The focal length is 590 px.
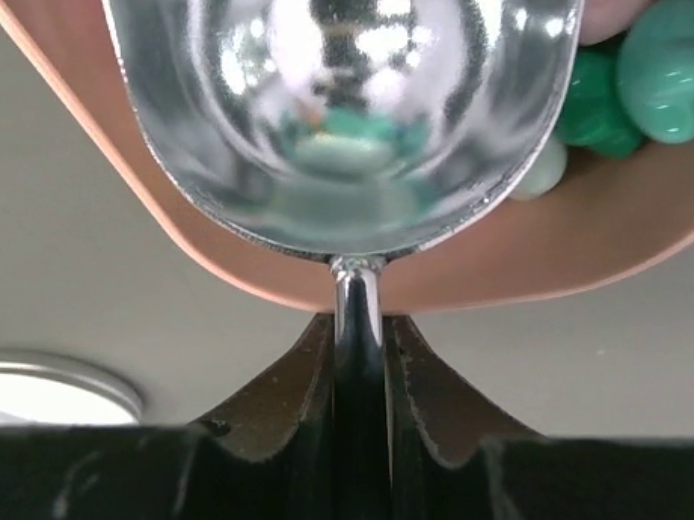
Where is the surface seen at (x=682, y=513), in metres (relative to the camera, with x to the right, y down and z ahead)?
(0.018, 0.014, 0.032)

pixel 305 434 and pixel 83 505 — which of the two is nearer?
pixel 83 505

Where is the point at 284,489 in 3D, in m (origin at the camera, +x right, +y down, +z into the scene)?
(-0.005, 0.019, 0.050)

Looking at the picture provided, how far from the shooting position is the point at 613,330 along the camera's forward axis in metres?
0.21

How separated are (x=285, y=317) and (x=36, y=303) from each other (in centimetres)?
9.0

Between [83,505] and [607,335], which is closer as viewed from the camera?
[83,505]

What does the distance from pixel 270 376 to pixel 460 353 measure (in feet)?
0.48

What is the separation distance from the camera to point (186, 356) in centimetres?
24.6

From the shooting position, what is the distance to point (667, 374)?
240 millimetres

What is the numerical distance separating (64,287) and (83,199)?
51mm

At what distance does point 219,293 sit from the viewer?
206 millimetres

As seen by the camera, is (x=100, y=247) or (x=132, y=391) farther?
(x=132, y=391)

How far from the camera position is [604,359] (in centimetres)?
23.2

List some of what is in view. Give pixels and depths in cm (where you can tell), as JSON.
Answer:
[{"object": "pink tray", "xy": [623, 229]}, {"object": "metal scoop", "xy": [350, 48]}, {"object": "lid", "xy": [42, 388], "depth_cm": 26.5}]

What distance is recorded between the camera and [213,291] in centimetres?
20.5

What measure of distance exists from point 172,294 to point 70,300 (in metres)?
0.04

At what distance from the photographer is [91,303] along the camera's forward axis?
21.7cm

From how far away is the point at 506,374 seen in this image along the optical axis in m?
0.25
